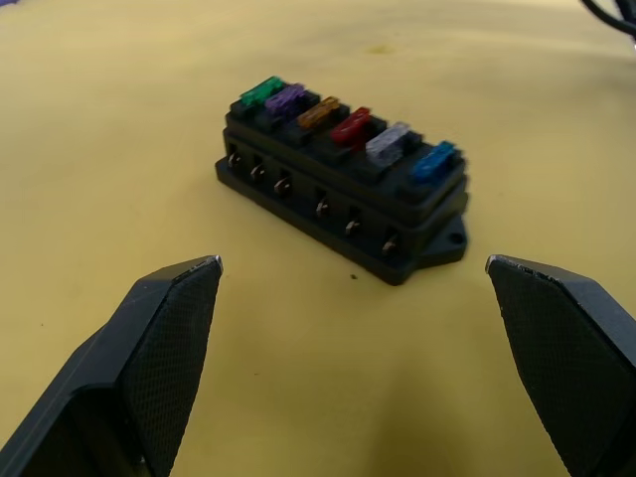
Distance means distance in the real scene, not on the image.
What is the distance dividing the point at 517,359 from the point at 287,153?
10.1cm

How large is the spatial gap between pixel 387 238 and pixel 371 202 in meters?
0.01

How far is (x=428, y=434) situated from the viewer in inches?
3.70

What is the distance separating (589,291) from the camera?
0.07 metres

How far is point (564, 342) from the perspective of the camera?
7.1cm

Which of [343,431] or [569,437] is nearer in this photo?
[569,437]

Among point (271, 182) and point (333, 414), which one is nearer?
point (333, 414)

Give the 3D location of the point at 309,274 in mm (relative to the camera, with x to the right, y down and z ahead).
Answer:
(-4, 13, 140)

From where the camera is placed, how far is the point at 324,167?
0.14 metres

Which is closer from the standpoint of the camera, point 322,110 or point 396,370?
point 396,370

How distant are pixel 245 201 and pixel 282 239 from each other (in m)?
0.03

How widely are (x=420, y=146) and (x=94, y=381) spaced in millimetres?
123

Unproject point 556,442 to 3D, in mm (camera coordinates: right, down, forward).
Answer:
(44, 38, 72)

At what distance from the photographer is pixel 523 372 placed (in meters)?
0.09

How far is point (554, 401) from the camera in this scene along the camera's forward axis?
0.243 ft

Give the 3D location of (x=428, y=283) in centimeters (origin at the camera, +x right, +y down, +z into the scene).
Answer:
(3.7, 1.5, 13.3)

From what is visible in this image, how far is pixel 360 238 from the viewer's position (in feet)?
0.46

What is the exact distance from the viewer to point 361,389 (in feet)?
0.34

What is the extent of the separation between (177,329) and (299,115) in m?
0.11

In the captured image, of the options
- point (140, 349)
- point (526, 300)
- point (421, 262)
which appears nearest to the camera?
point (140, 349)

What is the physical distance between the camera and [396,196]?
12.7 centimetres

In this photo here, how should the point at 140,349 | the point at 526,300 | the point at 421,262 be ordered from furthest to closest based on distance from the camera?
the point at 421,262 → the point at 526,300 → the point at 140,349

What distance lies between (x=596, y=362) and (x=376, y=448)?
5.4 centimetres
